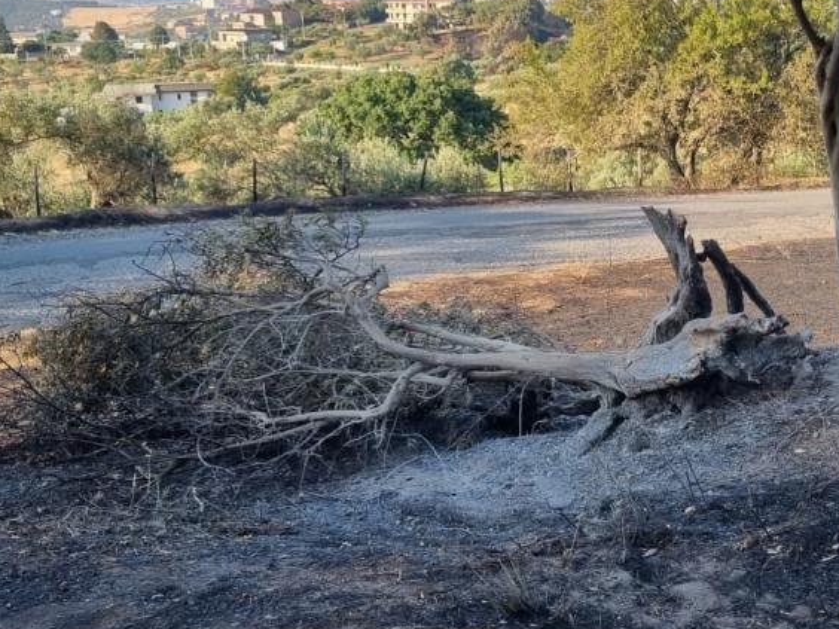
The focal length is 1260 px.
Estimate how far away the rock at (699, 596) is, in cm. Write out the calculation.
Edge pixels: (673, 595), (720, 596)
True span ≈ 19.7 cm
Span in pixels = √((720 - 673)² + (596 - 595)²) = 47 px
Depth = focal length · true span / span in pixels = 1260 · 19.7 / 47 = 528.1 cm
